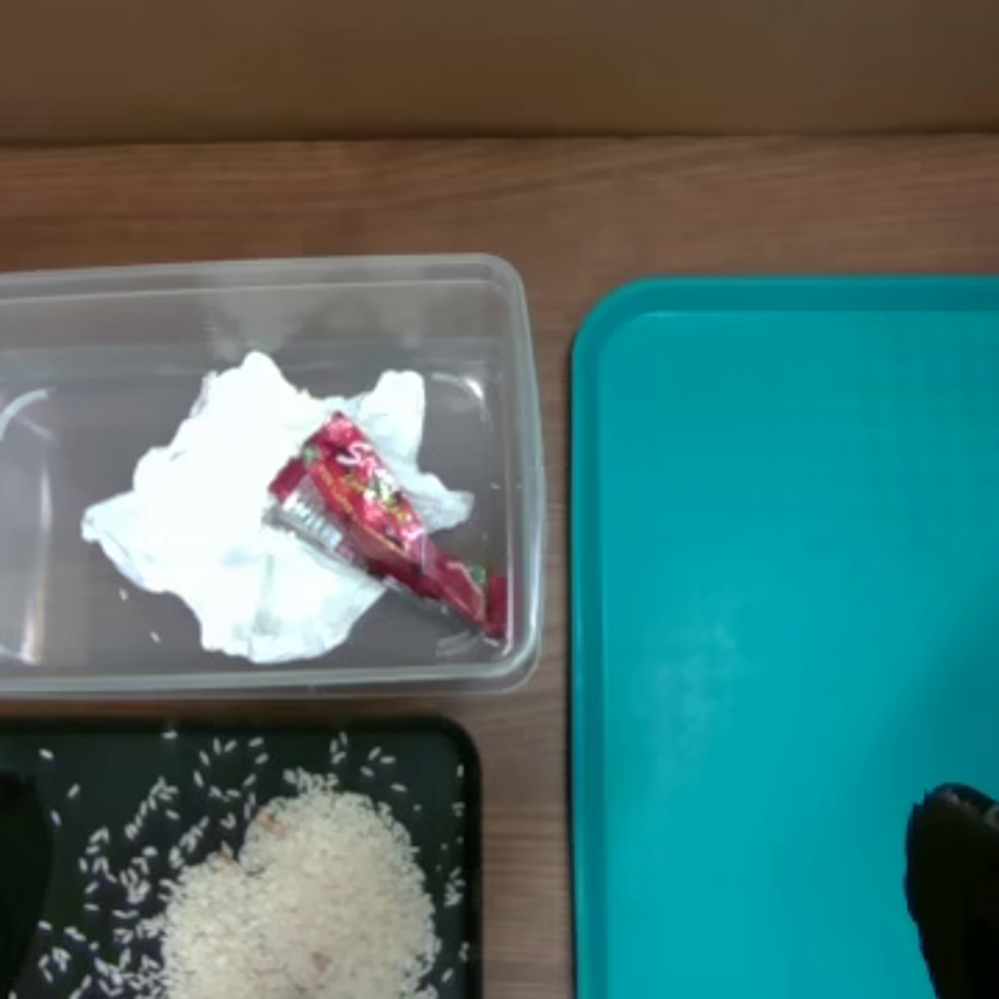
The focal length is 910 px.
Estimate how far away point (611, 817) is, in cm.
44.1
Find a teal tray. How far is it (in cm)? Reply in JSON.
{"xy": [883, 614], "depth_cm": 45.9}
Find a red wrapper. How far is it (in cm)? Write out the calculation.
Location: (342, 509)
Opposite edges: (297, 455), (460, 618)
Span in the image = √((460 − 297)² + (618 − 455)²) = 231 px
Physical span ≈ 11.3 cm
Depth = focal length × physical span / span in the image = 910 × 11.3 / 231 = 44.5 cm
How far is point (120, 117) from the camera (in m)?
0.52
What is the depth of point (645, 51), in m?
0.46
